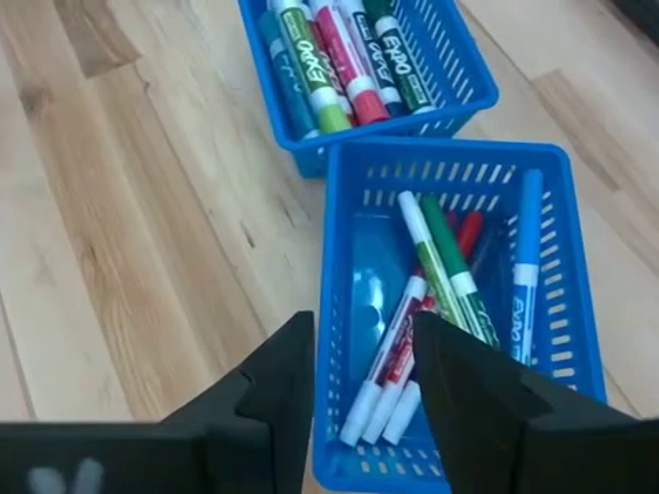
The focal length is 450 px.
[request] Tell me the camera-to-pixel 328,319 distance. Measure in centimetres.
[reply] 18.4
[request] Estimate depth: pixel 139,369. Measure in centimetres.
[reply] 23.1
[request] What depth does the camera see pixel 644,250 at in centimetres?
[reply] 25.9
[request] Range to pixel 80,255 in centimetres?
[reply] 25.2
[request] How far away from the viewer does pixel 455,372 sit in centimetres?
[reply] 8.0
